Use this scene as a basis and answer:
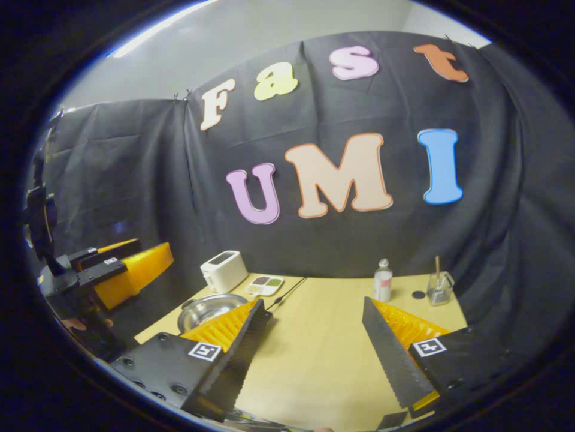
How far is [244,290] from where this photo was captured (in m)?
0.848

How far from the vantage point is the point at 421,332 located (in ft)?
0.232

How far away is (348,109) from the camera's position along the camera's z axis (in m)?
0.592

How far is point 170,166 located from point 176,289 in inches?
32.54

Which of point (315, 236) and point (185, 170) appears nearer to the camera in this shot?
point (315, 236)

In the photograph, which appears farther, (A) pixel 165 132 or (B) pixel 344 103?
(A) pixel 165 132

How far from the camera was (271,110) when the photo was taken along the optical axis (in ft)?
2.324

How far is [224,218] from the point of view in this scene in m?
0.987

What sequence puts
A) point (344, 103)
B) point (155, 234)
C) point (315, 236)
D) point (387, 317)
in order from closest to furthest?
point (387, 317)
point (344, 103)
point (315, 236)
point (155, 234)

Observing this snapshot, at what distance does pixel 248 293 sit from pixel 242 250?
0.899 feet

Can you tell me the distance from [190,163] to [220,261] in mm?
663

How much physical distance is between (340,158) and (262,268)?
0.716 meters

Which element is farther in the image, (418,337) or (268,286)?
(268,286)

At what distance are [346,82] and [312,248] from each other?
0.806 m

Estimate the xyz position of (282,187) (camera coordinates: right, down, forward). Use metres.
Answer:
(-0.023, -0.134, 0.795)

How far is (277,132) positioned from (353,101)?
340 mm

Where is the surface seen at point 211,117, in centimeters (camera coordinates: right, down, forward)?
(-43.6, -60.2, 86.9)

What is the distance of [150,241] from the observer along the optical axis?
0.937 m

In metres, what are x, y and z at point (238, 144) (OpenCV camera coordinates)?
(-0.236, -0.373, 0.827)

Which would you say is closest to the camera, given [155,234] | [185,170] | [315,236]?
[315,236]

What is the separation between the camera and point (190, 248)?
1082 millimetres

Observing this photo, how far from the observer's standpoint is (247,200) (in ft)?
2.919

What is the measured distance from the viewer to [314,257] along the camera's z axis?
832mm
